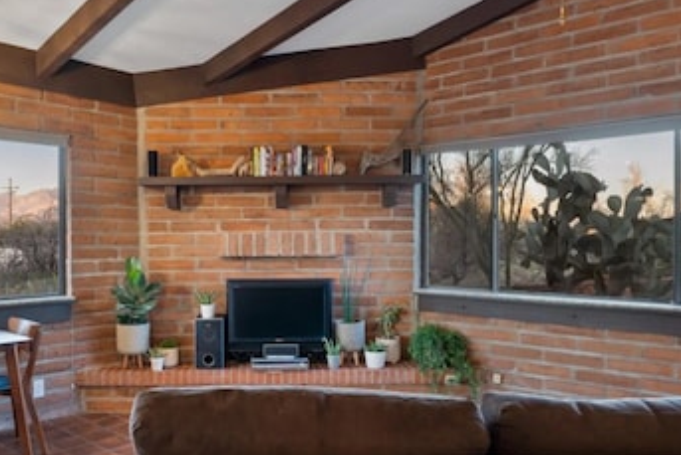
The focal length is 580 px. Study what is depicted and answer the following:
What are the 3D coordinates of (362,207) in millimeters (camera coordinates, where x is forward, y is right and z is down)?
(4522, 142, -146)

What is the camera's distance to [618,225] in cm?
385

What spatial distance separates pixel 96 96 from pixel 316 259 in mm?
2061

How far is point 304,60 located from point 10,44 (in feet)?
6.79

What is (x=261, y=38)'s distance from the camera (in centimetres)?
394

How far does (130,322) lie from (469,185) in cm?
269

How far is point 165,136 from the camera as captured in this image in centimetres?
443

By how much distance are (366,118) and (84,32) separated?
2.12 meters

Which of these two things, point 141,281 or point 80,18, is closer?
point 80,18

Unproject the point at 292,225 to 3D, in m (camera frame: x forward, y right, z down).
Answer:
(4.47, -0.39, -0.01)

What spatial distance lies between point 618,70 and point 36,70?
376cm

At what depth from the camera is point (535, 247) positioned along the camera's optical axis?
413 centimetres

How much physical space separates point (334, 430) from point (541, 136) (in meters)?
3.09

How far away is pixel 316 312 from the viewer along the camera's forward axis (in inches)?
172

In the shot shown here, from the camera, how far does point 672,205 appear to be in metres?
3.67

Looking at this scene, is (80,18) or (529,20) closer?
(80,18)

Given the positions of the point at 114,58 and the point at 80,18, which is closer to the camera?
the point at 80,18

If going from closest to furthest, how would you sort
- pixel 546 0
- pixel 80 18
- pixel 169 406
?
pixel 169 406, pixel 80 18, pixel 546 0

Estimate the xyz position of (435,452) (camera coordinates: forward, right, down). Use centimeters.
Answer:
(145, 23, 56)

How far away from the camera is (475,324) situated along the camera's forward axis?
4276mm

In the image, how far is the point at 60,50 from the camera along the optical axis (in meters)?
3.59

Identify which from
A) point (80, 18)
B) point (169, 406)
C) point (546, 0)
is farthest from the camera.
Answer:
point (546, 0)

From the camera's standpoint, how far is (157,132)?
443cm
